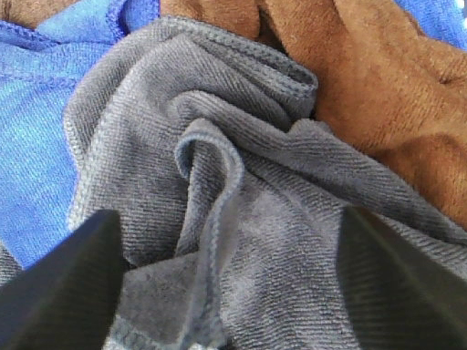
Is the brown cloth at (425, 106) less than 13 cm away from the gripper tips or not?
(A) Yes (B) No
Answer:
A
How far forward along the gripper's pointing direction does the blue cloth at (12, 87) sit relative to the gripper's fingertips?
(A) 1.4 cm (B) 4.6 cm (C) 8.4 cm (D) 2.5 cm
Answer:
C
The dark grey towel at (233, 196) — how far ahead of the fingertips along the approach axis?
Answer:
0.7 cm.
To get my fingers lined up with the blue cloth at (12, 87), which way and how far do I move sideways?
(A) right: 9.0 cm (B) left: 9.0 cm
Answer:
B
